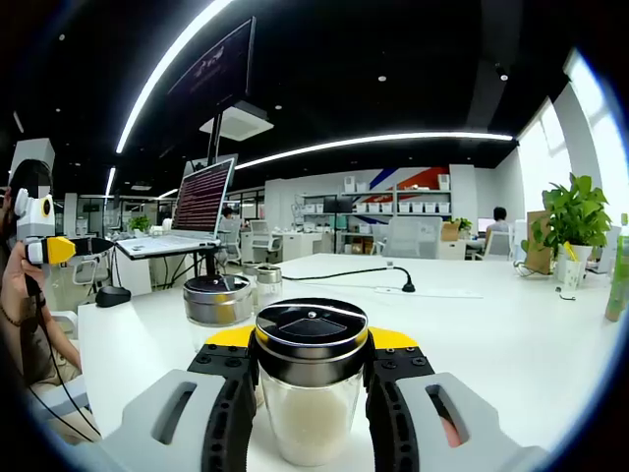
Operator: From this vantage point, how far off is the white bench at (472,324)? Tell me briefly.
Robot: Roughly 10.1 inches.
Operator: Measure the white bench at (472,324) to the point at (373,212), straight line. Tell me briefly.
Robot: Somewhere around 199.9 inches.
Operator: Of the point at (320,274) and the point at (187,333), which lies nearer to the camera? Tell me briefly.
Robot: The point at (187,333) is in front.
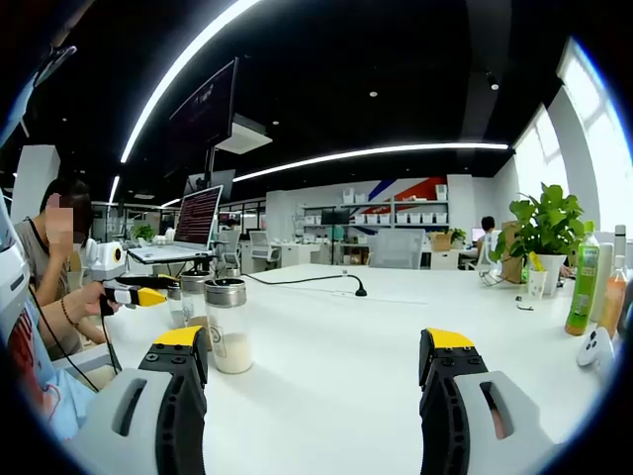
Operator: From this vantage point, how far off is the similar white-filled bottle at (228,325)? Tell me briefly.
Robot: Roughly 8.6 inches.
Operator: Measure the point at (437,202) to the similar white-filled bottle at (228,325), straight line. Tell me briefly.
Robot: Somewhere around 207.0 inches.
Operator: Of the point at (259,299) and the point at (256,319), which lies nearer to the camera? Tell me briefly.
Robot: The point at (256,319) is in front.
